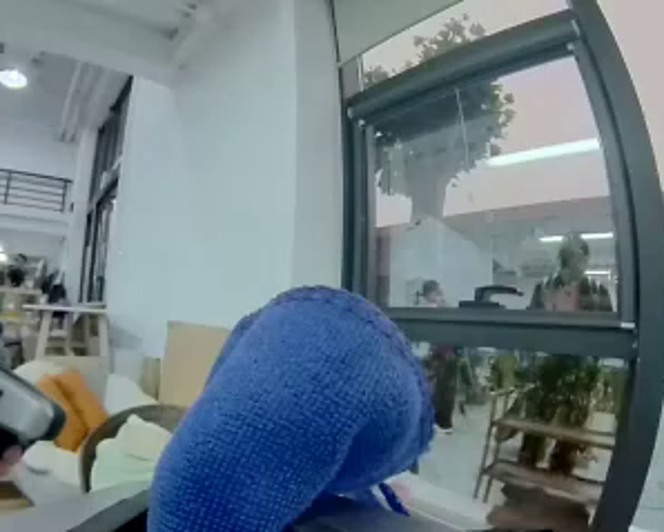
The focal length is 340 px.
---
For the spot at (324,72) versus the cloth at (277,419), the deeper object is the spot at (324,72).
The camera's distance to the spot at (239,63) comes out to 1.5 metres.
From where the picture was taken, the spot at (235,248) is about 1.3 metres away.
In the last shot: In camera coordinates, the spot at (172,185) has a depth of 1.9 metres.
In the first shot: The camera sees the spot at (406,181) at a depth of 1.3 metres.
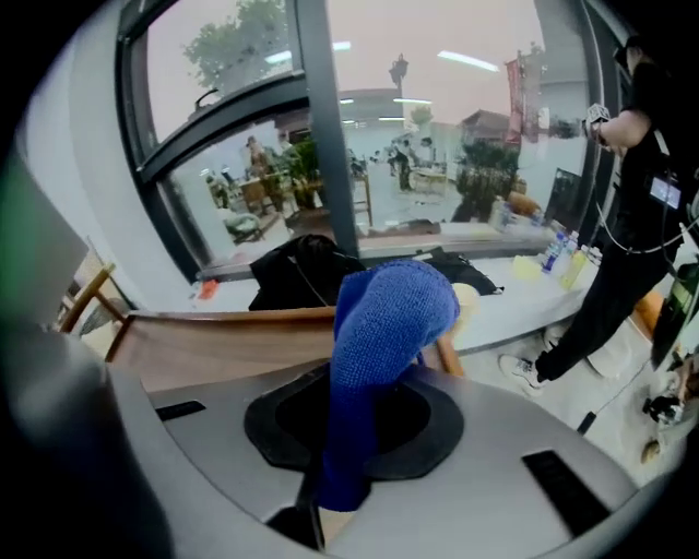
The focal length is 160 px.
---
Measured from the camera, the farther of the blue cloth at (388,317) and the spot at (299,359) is the spot at (299,359).
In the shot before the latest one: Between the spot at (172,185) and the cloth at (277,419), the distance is 2.1 metres.
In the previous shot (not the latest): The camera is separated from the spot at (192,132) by 1.8 metres.
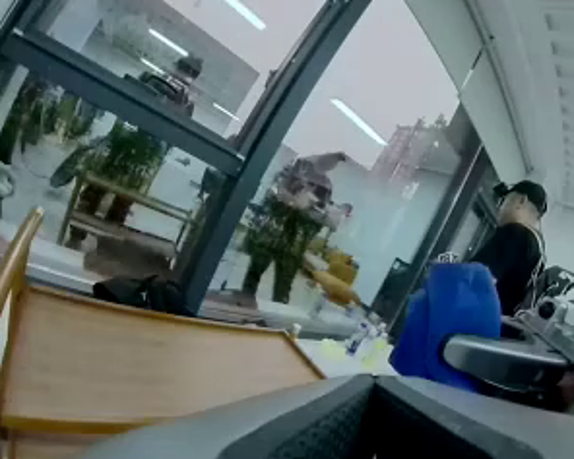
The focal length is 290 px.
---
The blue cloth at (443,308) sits 0.2 metres from the camera.
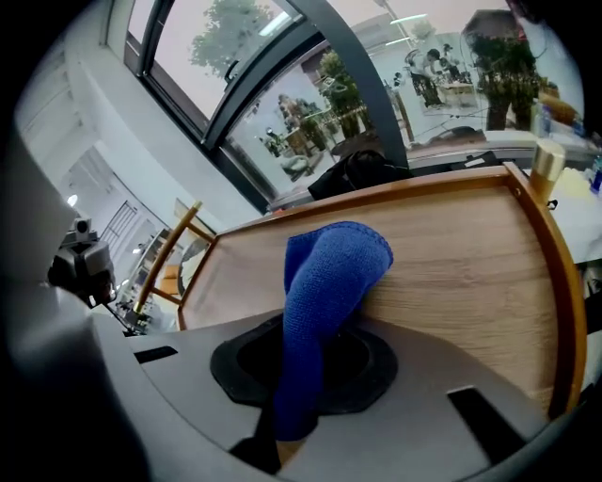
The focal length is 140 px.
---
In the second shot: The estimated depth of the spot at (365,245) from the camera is 0.7 metres.
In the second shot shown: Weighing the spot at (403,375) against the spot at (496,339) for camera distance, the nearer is the spot at (403,375).
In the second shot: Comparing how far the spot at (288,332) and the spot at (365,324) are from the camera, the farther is the spot at (288,332).
